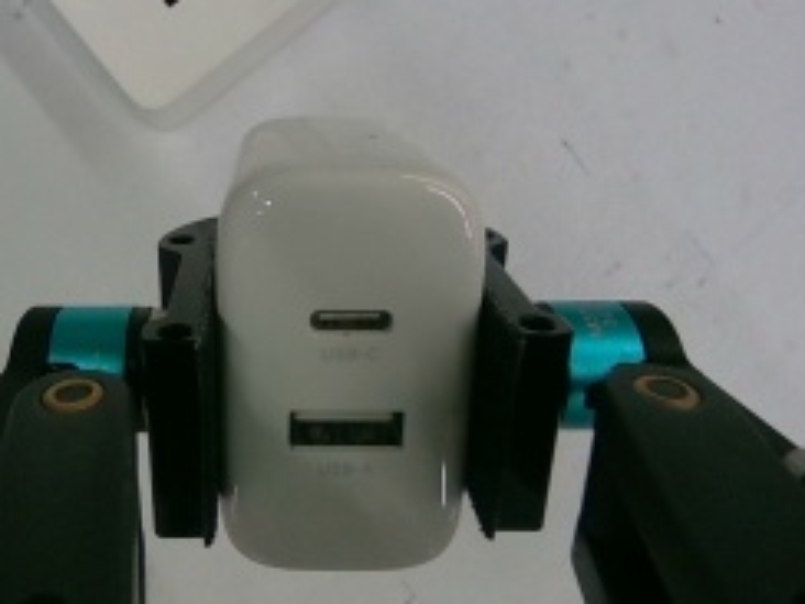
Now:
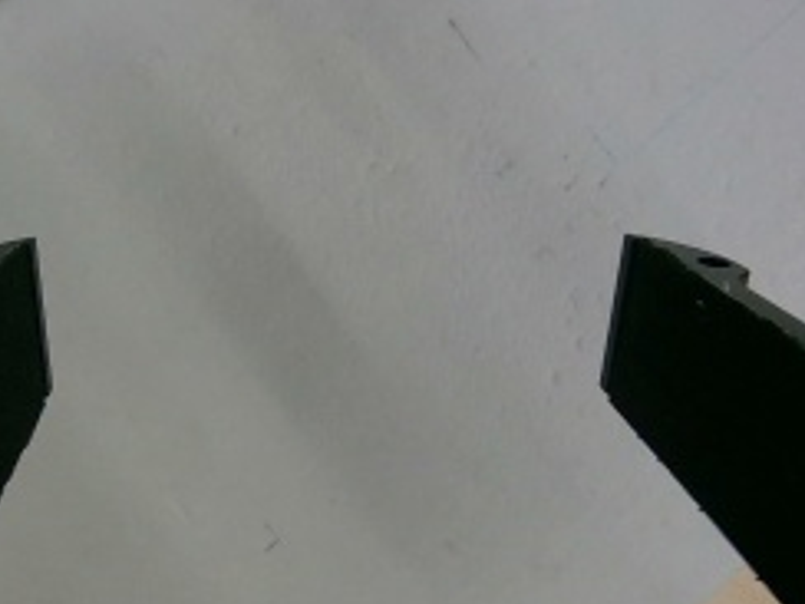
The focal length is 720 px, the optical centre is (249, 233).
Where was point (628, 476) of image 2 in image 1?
hidden
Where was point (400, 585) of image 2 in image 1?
out of view
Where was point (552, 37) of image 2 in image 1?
[653, 154]
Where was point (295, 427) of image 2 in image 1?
hidden
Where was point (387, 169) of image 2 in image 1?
[509, 268]
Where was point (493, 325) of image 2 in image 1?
hidden
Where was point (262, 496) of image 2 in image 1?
hidden
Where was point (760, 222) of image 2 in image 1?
out of view
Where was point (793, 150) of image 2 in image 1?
out of view
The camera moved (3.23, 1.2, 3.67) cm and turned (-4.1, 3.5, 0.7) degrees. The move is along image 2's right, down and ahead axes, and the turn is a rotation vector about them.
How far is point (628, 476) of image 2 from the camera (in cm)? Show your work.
Match in image 1: hidden, so can't triangulate
Estimated depth ≈ 21.6 cm
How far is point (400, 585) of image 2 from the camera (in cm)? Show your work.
Match in image 1: out of view, so can't triangulate
Estimated depth ≈ 21.2 cm
